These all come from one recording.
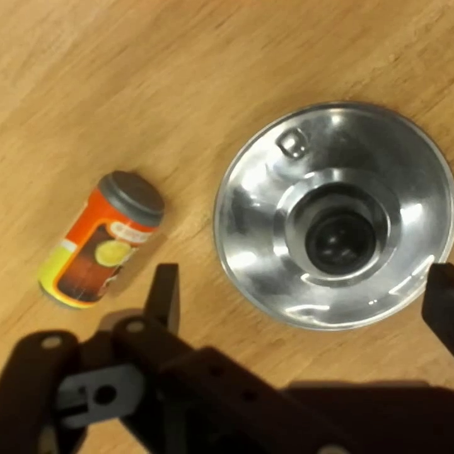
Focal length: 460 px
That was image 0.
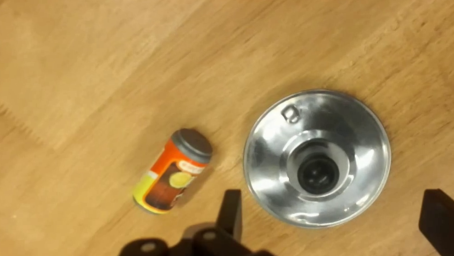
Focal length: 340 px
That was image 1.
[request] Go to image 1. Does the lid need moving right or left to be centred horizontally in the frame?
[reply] Left.
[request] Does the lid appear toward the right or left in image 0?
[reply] Left.
